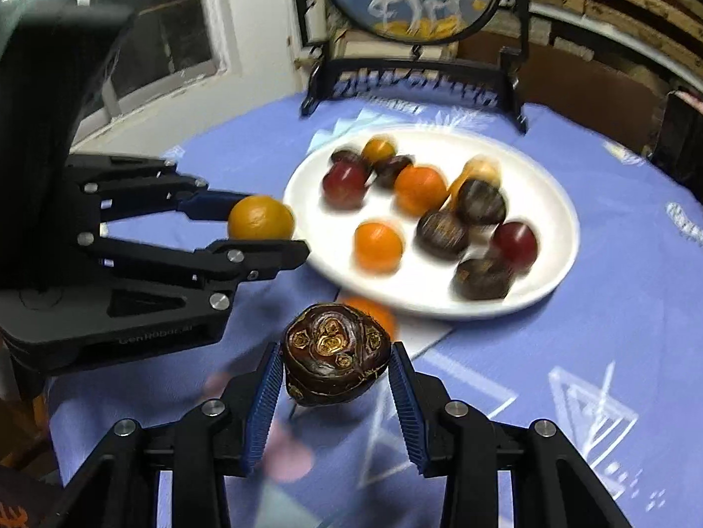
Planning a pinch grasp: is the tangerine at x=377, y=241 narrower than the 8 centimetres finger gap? Yes
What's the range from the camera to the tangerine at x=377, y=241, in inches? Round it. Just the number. 8
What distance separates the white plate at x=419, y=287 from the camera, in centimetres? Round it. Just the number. 21
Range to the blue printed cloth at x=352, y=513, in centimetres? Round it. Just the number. 12
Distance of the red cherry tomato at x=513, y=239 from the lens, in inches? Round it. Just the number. 7
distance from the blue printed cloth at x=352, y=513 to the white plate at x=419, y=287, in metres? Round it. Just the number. 0.15
